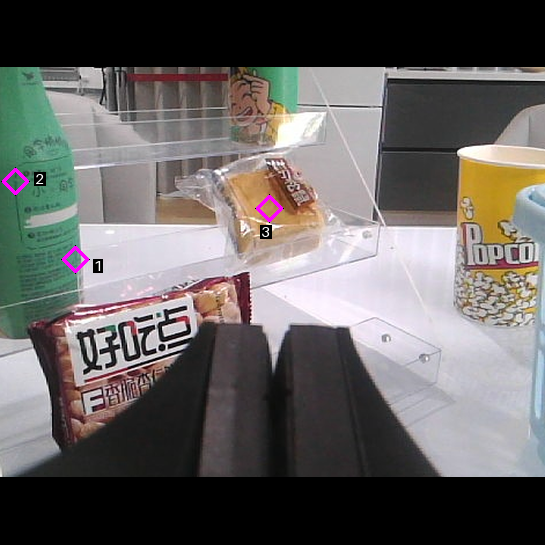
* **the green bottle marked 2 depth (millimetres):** 324
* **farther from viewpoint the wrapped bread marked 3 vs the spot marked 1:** wrapped bread marked 3
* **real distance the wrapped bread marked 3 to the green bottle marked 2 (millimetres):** 200
